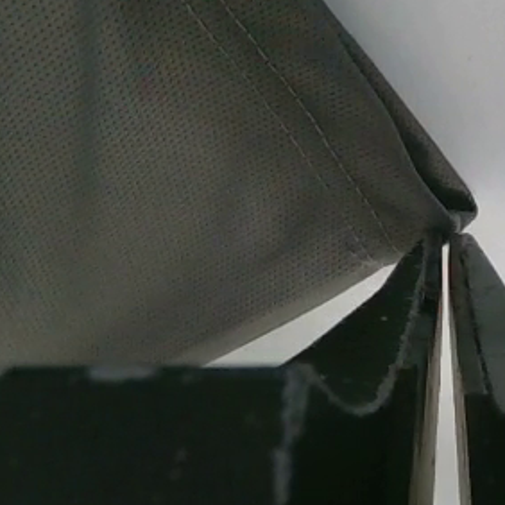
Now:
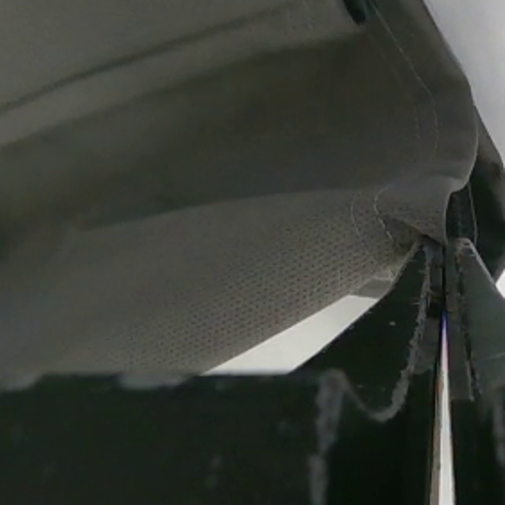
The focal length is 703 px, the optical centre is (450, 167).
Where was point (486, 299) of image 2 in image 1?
on the gripper
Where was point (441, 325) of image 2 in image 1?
on the gripper
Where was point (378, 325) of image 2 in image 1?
on the gripper
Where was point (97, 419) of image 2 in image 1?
on the gripper
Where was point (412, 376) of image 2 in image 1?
on the gripper
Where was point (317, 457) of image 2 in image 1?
on the gripper
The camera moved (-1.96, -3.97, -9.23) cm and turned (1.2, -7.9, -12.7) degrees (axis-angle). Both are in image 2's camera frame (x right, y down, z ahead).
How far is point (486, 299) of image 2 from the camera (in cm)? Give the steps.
Match in image 1: it moves with the camera, so can't triangulate
Estimated depth: about 10.5 cm
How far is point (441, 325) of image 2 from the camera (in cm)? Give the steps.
Match in image 1: it moves with the camera, so can't triangulate
Estimated depth: about 9.7 cm
